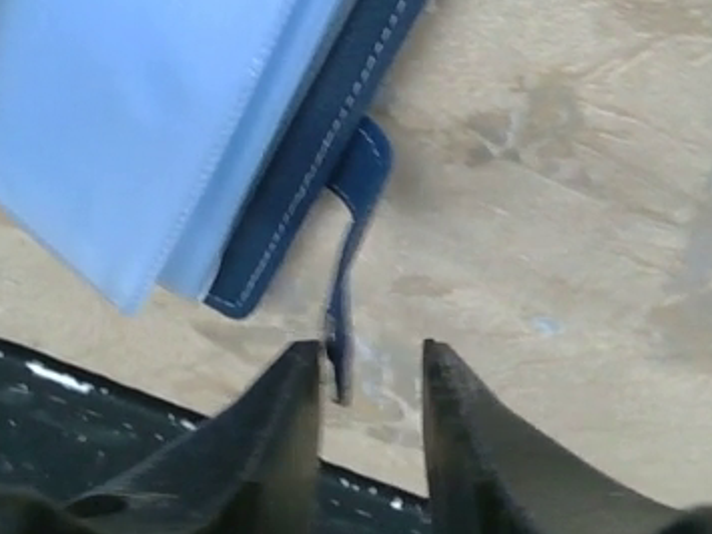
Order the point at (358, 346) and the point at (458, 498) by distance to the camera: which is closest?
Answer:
The point at (458, 498).
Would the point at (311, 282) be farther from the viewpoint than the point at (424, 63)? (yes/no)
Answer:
Yes.
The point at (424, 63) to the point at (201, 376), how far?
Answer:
106 millimetres.
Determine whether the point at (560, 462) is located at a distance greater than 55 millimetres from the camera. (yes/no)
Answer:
Yes.
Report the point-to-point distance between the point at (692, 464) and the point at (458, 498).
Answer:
144 millimetres.
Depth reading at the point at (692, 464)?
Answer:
209 millimetres.
